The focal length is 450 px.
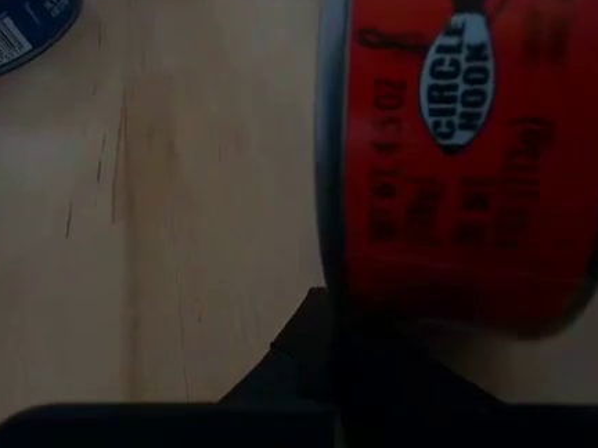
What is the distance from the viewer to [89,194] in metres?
0.150

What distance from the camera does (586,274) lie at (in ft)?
0.212

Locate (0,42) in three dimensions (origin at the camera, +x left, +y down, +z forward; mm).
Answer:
(139, -85, 209)

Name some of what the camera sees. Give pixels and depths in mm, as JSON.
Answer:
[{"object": "red tin", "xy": [490, 150], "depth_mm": 60}]

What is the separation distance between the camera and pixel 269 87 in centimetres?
15.9

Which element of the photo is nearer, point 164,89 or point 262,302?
point 262,302

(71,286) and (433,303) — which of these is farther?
(71,286)

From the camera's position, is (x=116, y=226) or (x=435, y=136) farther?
(x=116, y=226)

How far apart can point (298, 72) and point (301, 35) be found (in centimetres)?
2.1

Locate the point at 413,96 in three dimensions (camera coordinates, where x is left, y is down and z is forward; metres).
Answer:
(-0.015, -0.017, 0.060)

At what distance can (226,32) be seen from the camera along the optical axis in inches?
7.22

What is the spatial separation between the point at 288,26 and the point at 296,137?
59 mm

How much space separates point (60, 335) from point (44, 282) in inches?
0.79

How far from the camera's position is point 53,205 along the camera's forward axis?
0.152 m

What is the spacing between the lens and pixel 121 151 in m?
0.159

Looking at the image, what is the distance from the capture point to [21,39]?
0.694 ft

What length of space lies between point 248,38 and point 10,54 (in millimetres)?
121

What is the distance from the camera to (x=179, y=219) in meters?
0.135
